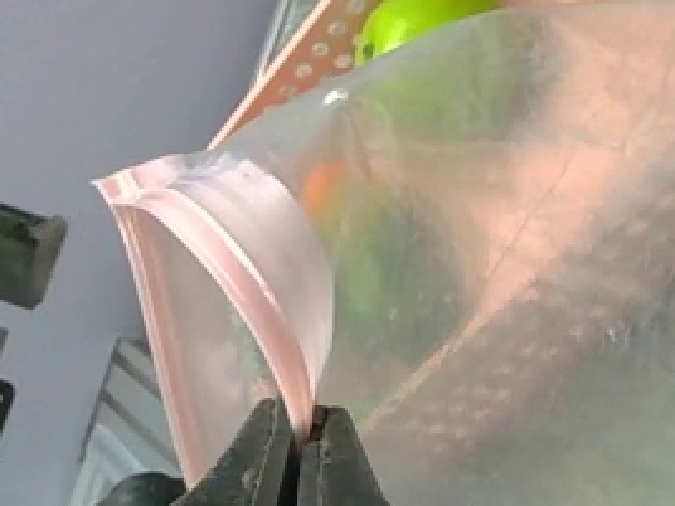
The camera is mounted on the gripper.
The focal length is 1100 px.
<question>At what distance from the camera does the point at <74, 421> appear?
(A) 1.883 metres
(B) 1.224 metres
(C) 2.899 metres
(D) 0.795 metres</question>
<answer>(D)</answer>
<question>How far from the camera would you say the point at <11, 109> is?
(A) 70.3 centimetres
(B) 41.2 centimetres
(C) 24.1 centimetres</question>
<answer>(A)</answer>
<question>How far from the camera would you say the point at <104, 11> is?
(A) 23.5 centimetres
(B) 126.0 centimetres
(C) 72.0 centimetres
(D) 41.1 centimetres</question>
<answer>(C)</answer>
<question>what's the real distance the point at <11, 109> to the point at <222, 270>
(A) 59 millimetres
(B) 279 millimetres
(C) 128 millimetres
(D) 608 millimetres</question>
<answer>(D)</answer>
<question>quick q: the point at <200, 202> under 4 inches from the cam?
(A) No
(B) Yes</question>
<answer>(A)</answer>
